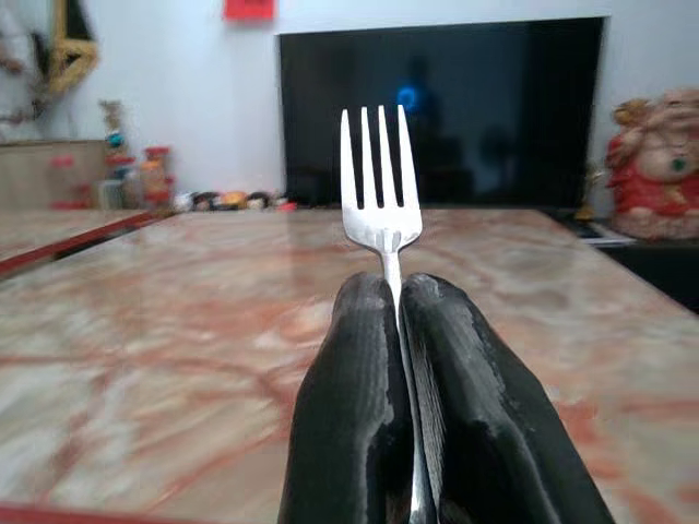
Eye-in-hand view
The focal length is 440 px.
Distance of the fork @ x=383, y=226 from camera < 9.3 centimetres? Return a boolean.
False
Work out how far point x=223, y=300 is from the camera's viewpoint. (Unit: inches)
21.1 inches
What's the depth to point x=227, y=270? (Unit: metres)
0.661 metres
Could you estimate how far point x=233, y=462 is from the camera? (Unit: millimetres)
276 millimetres
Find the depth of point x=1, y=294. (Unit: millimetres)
593 millimetres
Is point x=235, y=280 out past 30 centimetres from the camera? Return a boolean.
True
